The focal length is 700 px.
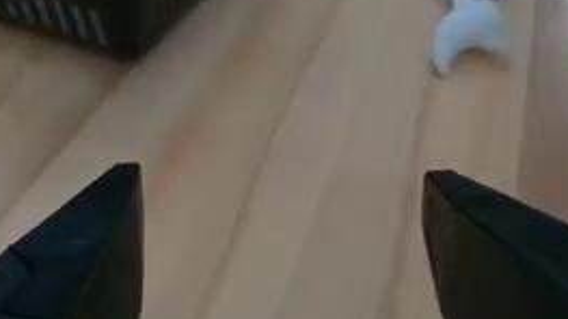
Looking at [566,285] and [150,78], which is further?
[150,78]

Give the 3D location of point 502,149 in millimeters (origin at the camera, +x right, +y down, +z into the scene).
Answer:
(59, -3, 193)

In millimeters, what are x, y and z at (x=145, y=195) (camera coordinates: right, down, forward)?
(-35, 9, 177)

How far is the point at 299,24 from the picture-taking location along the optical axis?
0.765 feet

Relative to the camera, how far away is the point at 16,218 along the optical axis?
0.559 ft

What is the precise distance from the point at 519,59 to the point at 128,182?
0.161 metres

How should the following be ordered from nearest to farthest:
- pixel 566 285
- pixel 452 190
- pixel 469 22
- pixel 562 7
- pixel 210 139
pixel 566 285
pixel 452 190
pixel 210 139
pixel 469 22
pixel 562 7

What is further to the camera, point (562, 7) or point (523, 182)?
point (562, 7)

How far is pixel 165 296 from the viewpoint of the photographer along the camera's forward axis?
0.157m

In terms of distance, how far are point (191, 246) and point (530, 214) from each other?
0.092 m

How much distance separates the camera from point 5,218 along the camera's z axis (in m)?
0.170

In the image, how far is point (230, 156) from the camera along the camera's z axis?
0.188 metres

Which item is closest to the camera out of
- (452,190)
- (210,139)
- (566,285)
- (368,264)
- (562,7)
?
(566,285)

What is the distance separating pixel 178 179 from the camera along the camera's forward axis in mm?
181

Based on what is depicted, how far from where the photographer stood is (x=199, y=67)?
0.706ft

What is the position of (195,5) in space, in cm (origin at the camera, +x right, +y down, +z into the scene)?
(-3.1, -5.4, 23.9)

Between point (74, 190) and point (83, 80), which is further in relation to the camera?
point (83, 80)

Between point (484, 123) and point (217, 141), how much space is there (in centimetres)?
7.5

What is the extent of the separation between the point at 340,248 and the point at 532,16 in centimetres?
12.4

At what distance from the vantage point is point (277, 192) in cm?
17.9

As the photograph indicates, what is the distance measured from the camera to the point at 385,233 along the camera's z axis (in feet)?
0.562

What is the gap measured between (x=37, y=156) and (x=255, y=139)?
5.9 cm
